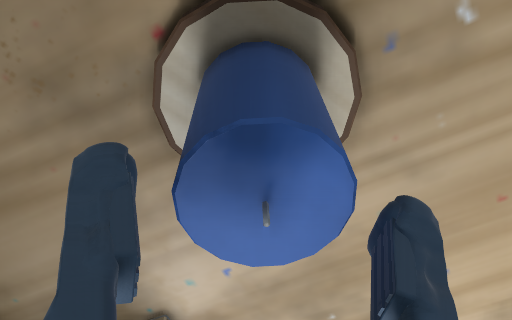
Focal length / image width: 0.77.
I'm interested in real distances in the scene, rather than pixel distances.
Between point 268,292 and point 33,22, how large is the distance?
0.212 meters

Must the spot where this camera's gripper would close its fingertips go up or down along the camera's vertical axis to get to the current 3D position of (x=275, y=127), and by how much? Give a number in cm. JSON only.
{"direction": "up", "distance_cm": 2.0}

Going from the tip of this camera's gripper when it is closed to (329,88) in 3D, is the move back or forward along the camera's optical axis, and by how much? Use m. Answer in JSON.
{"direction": "forward", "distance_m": 0.063}

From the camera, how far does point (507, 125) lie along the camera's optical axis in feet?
0.701

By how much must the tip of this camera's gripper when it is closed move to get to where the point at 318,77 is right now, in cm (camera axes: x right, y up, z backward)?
(2.8, 4.9, -6.0)

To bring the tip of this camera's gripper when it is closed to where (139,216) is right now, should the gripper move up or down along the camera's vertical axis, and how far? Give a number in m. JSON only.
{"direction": "down", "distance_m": 0.022}

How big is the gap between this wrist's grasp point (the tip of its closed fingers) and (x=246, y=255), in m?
0.021

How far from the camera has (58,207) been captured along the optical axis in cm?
23.5

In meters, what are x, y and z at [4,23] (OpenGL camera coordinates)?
(-0.114, 0.062, -0.181)

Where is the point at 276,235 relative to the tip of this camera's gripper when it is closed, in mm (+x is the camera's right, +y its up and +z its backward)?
(5, -12, -3)

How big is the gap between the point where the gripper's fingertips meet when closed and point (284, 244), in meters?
0.018

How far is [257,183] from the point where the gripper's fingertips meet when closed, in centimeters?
0.8

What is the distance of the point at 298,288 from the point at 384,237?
0.577ft

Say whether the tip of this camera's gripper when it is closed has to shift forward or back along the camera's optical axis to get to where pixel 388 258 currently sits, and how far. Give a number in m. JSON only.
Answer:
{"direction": "back", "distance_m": 0.020}

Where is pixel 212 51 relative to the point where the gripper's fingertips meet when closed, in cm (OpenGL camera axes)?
(-2.0, 5.9, -5.3)

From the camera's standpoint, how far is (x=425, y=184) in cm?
23.2

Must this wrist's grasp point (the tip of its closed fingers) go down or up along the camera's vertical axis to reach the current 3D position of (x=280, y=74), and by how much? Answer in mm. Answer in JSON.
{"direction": "up", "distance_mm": 41}

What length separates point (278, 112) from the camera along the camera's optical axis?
0.356ft

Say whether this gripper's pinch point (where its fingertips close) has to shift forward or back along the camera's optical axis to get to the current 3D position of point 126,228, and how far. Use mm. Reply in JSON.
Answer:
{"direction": "back", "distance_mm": 35}

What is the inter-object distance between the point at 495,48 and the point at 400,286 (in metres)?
0.154
